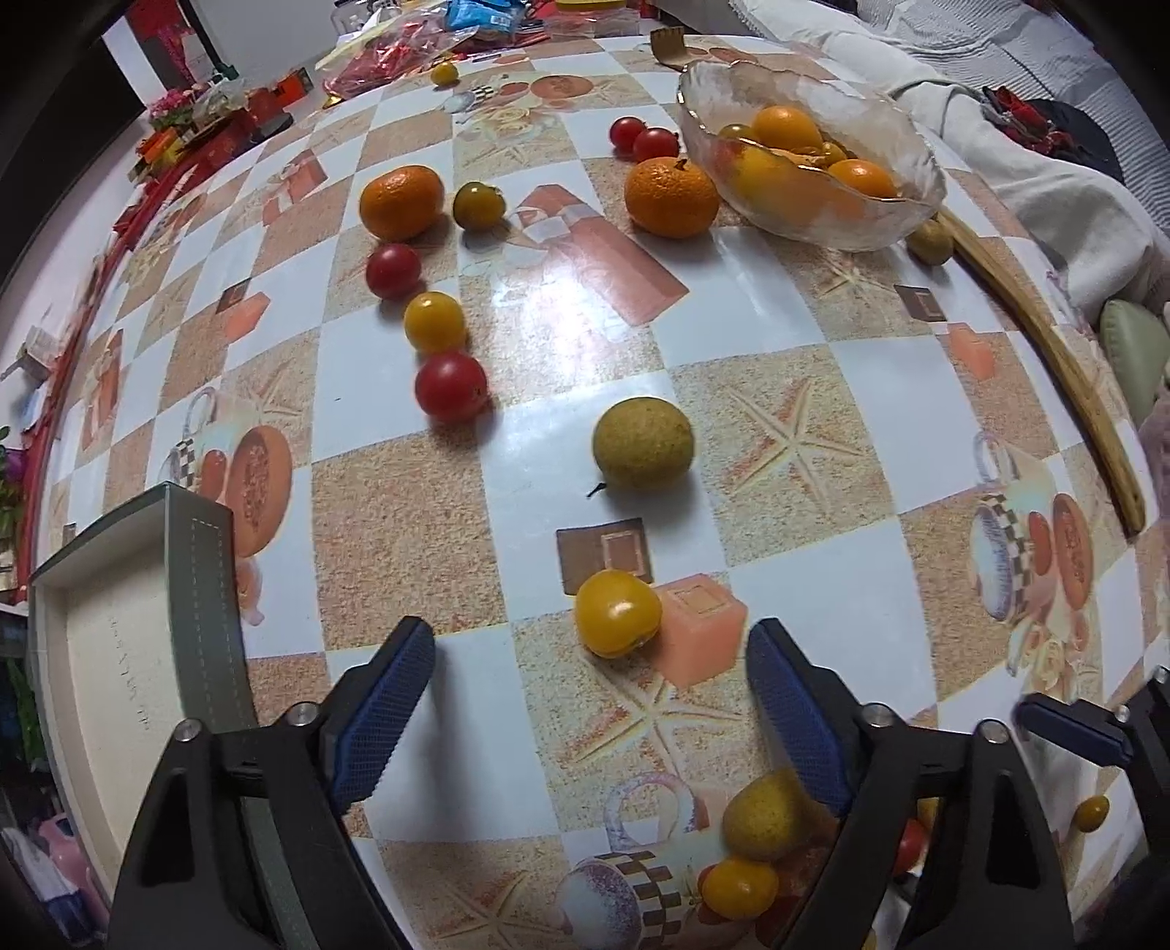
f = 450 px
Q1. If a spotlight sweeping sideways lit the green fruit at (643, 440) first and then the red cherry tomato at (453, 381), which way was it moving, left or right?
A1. Left

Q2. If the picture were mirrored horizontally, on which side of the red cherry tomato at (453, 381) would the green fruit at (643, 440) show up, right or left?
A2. Left

